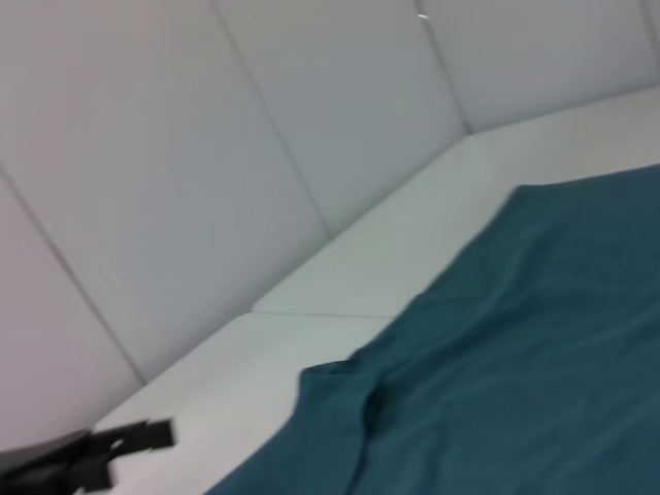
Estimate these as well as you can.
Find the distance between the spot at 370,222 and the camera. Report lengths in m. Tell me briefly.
Depth: 1.031 metres.
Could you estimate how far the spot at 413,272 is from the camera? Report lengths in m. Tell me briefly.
I'd estimate 0.751 metres.
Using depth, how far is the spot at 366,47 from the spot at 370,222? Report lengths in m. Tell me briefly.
The distance is about 0.314 metres.
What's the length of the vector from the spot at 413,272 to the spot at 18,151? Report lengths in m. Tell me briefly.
approx 0.524 metres
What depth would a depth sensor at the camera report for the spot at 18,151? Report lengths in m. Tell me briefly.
Around 0.804 metres.
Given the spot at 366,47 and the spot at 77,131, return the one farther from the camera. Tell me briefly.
The spot at 366,47.
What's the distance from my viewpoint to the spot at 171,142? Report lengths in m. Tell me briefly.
Looks like 0.915 metres.
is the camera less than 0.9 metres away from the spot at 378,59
nope
